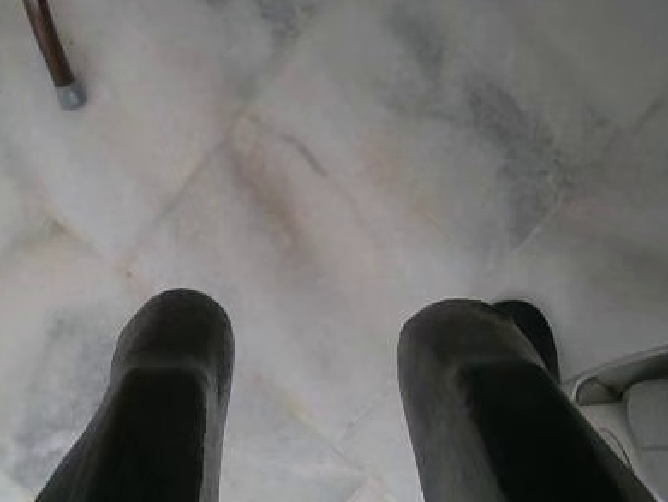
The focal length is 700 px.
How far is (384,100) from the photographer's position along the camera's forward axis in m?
0.61

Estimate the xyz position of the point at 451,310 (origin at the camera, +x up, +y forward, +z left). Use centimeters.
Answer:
(-0.8, 9.9, -1.6)

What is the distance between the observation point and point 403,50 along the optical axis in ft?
2.02

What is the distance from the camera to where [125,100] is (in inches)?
24.92

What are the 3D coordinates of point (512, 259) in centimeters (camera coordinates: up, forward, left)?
(-0.8, 59.8, -14.7)

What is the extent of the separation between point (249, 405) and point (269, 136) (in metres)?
0.24

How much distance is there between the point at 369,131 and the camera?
615 millimetres

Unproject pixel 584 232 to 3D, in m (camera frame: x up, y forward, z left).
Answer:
(0.014, 0.594, -0.204)

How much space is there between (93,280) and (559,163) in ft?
1.37

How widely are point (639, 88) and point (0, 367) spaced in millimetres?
613

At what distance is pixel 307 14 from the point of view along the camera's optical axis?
0.62m

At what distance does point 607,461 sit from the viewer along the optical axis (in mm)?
71

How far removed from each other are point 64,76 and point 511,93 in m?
0.38

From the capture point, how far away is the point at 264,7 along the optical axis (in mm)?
625

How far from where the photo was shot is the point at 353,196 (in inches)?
24.15

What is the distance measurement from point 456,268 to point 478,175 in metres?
0.08

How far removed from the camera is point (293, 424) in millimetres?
608

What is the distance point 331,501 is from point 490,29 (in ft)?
1.39
